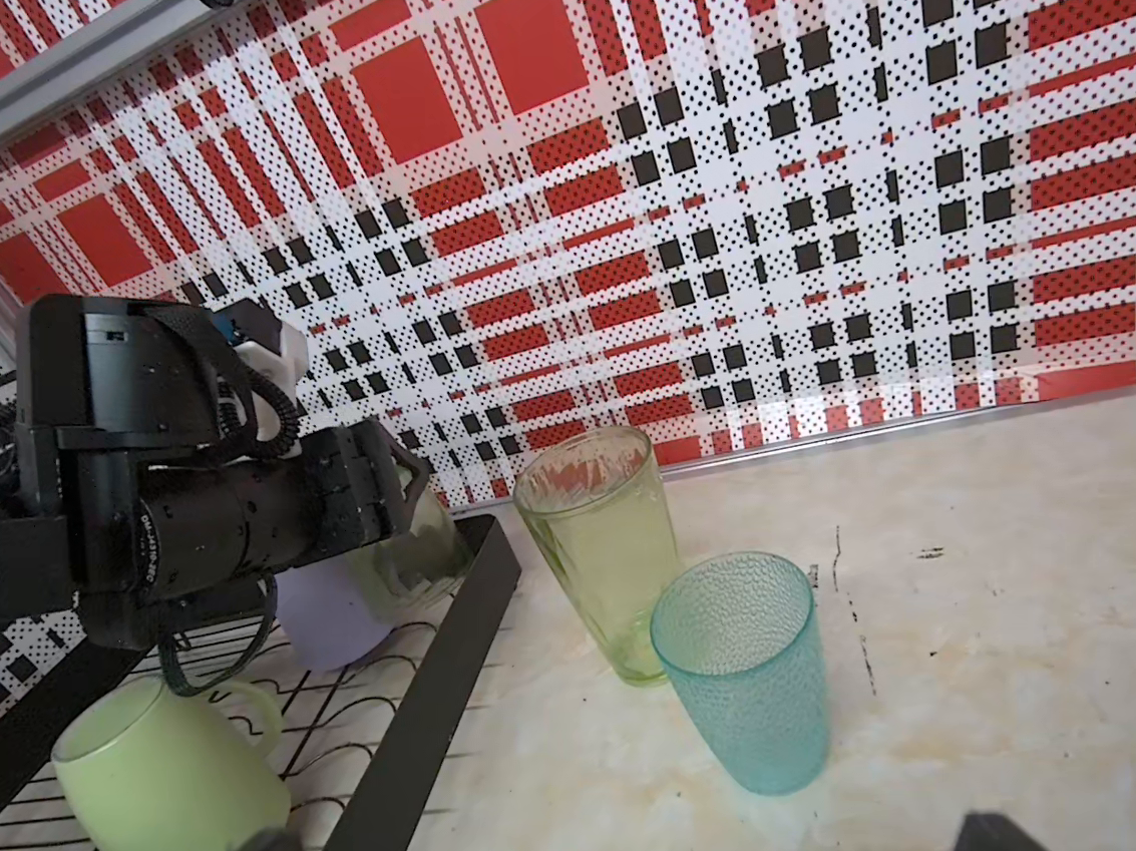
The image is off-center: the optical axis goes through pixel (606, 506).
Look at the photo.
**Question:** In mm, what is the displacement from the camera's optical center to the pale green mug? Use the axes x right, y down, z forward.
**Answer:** (-237, 145, 353)

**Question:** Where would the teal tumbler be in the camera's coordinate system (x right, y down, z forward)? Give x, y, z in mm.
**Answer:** (64, 54, 348)

